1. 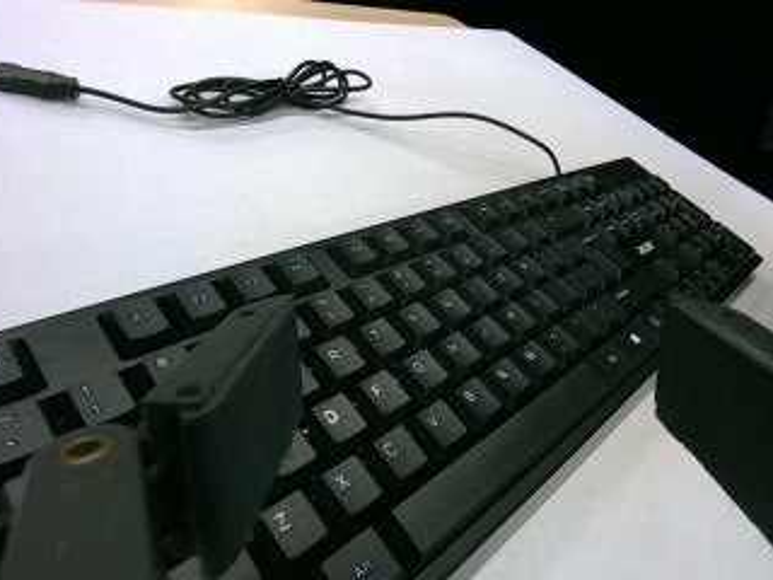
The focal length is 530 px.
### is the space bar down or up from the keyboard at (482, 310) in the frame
down

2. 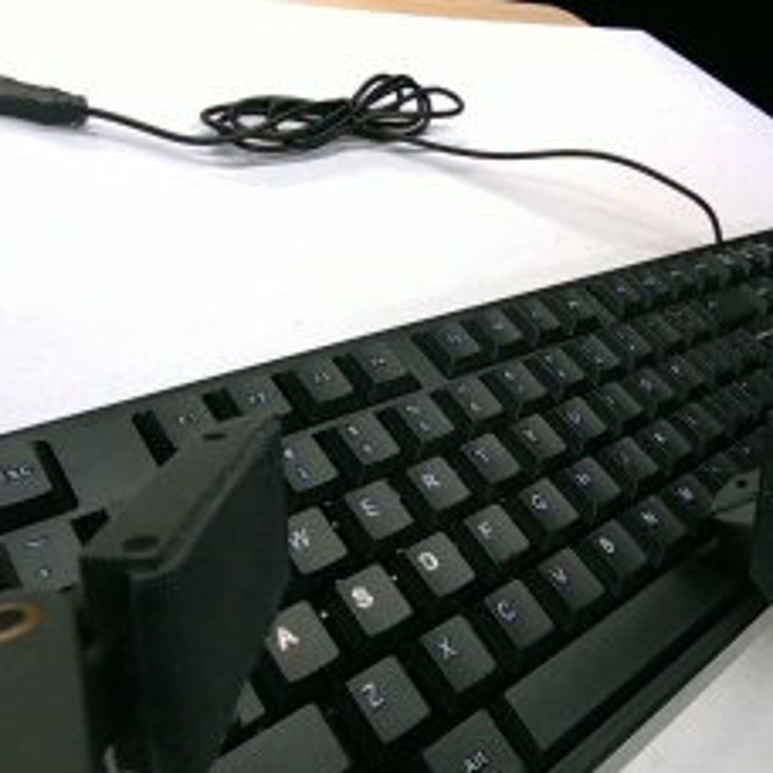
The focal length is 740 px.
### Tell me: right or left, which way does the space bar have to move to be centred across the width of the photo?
left

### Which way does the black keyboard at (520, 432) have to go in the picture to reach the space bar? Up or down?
down

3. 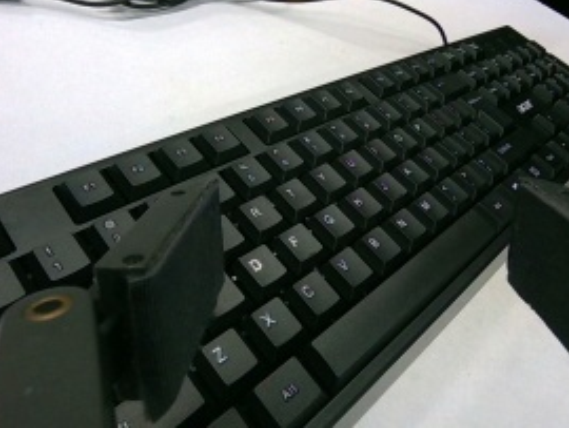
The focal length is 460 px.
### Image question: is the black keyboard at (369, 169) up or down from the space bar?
up

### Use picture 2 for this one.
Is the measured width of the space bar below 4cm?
yes

